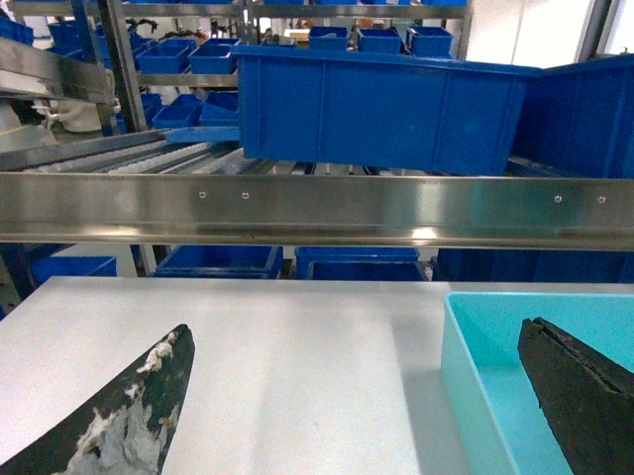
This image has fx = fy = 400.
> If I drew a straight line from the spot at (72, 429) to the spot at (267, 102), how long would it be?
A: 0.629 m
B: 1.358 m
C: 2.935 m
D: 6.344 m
A
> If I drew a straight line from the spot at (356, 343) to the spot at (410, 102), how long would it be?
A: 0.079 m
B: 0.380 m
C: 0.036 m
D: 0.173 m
B
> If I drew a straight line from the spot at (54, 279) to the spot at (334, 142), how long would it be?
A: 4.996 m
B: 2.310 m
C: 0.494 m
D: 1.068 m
C
